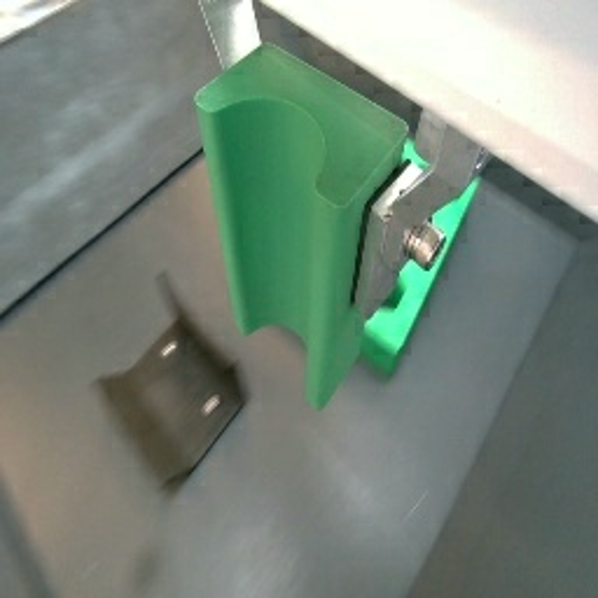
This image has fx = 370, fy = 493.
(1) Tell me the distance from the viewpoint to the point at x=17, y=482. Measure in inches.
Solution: approximately 14.7 inches
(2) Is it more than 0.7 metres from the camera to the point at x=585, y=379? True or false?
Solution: false
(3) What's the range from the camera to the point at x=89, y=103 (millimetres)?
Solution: approximately 502 millimetres
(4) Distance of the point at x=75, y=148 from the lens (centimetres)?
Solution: approximately 49.3 centimetres
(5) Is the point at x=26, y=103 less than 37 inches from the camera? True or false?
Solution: true
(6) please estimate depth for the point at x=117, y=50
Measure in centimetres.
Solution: approximately 52.0 centimetres
